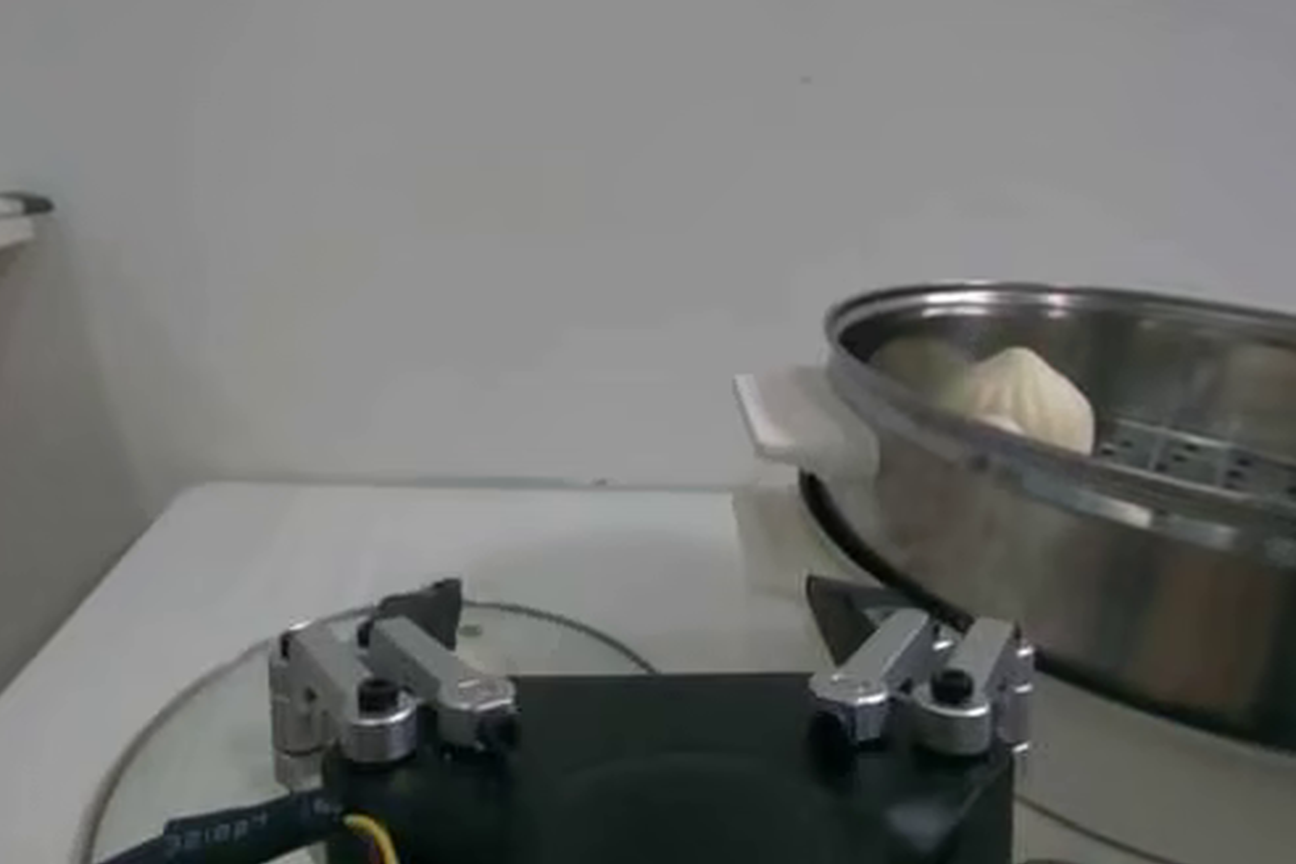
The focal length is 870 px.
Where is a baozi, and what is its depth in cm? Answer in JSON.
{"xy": [1028, 393], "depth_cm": 42.0}
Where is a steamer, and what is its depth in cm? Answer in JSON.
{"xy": [1057, 530], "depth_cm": 25.9}
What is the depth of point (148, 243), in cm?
65.4
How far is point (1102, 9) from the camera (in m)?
0.610
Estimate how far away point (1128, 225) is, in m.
0.662
